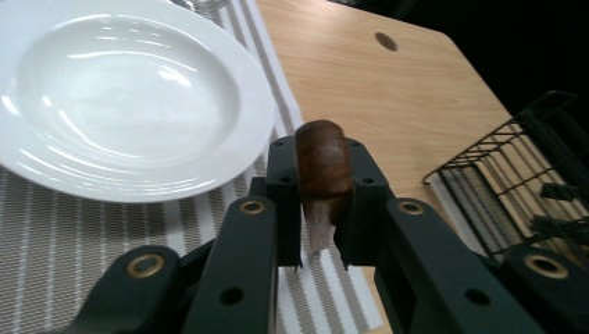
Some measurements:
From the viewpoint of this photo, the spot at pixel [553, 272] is 6.0 cm away.
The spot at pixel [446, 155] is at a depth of 41.8 cm.
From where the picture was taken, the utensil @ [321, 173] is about 7.8 cm away.
